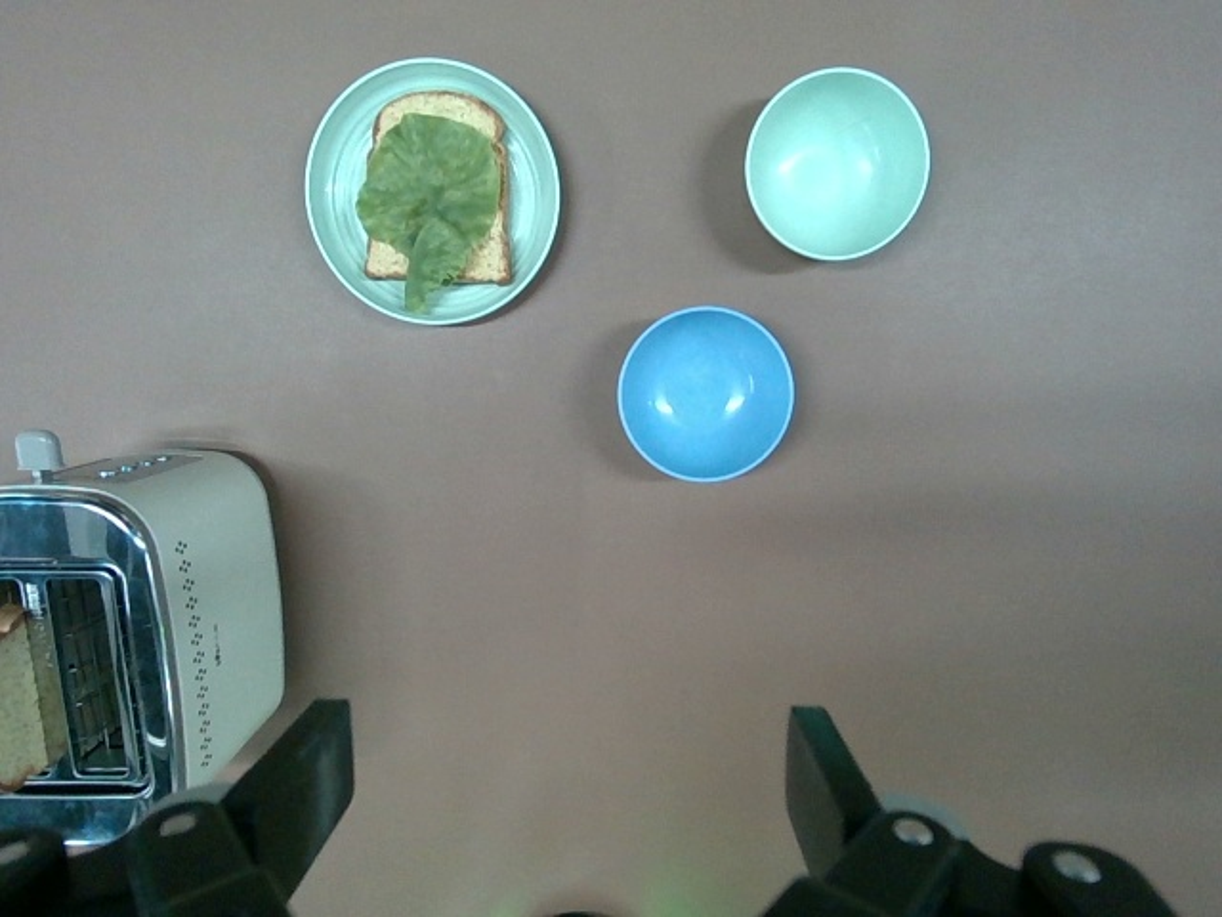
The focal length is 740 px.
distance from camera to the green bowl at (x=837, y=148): 58.1 centimeters
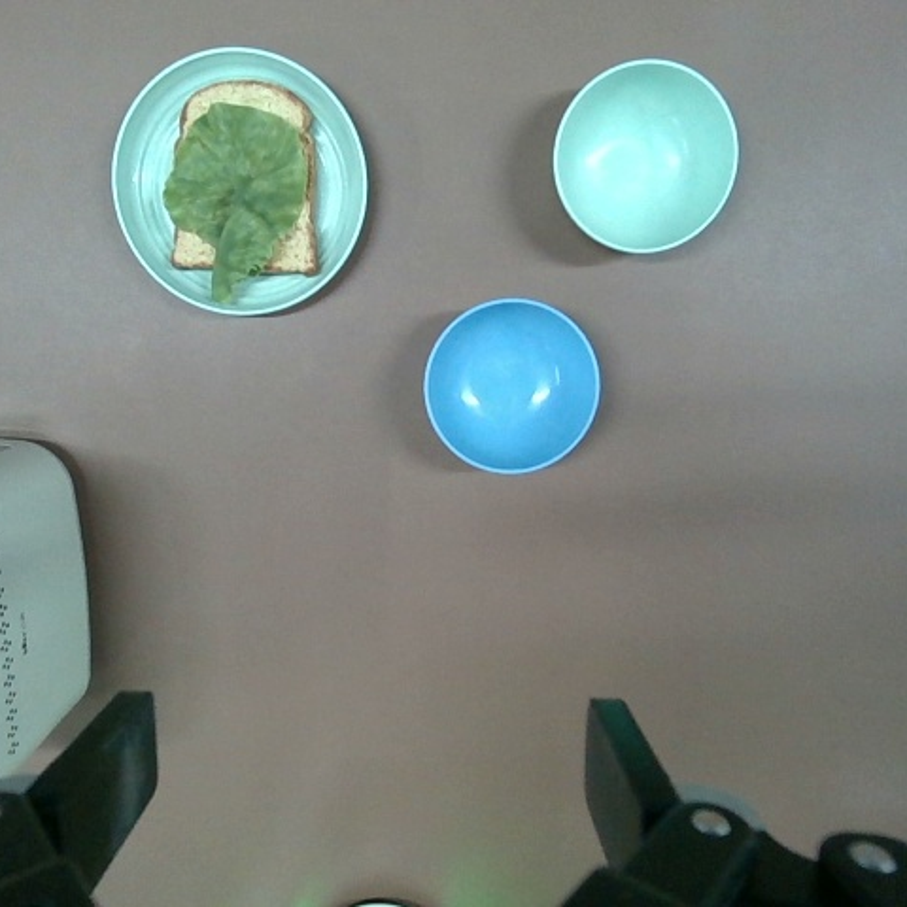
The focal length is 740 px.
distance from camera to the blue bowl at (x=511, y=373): 61.1 centimeters
